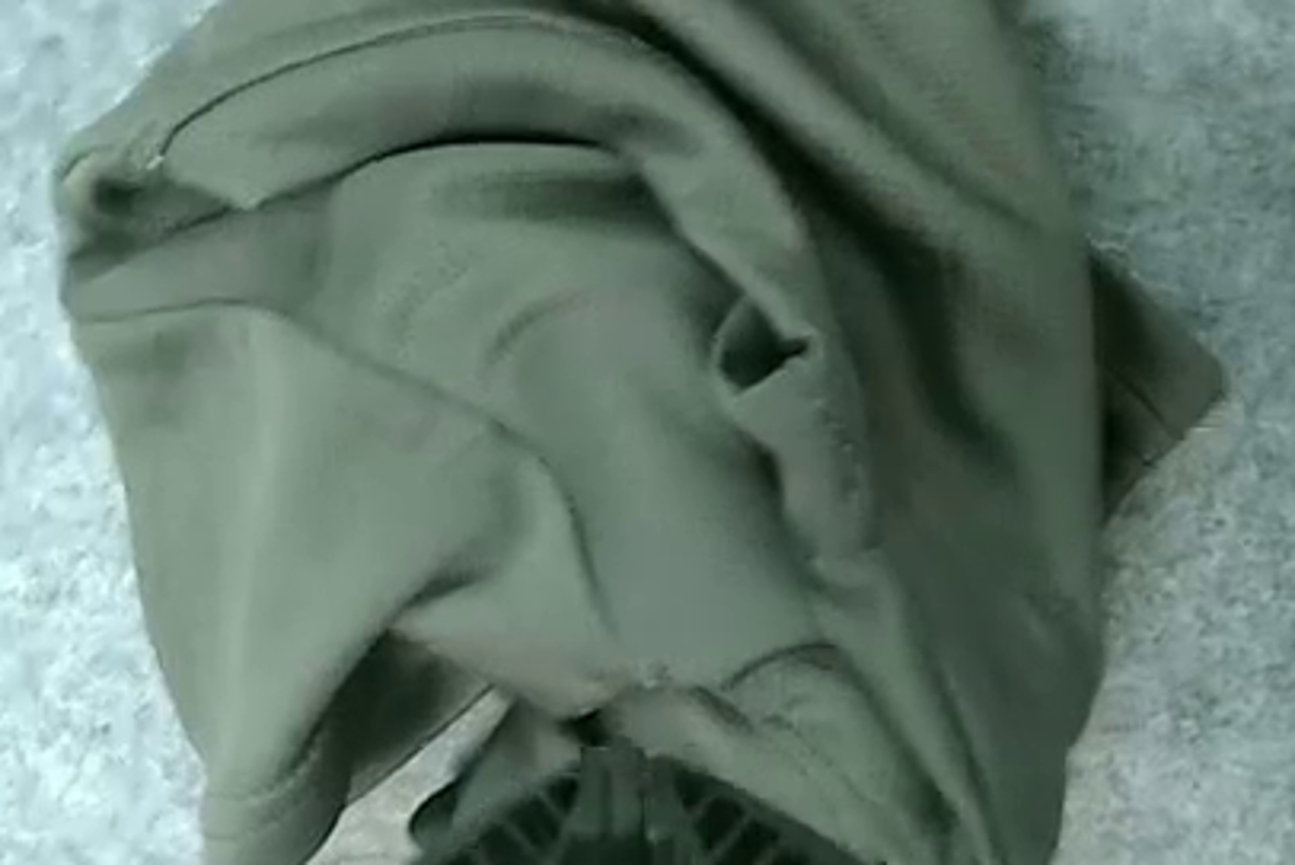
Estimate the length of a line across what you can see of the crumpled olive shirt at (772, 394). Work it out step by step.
Actual span: about 17.5 cm
Endpoints: (136, 551), (1149, 302)
Span in the image = sqrt((1149 - 136)^2 + (551 - 302)^2) = 1043 px
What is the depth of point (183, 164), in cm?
20.5
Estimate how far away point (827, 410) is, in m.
0.17
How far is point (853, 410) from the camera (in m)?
0.18
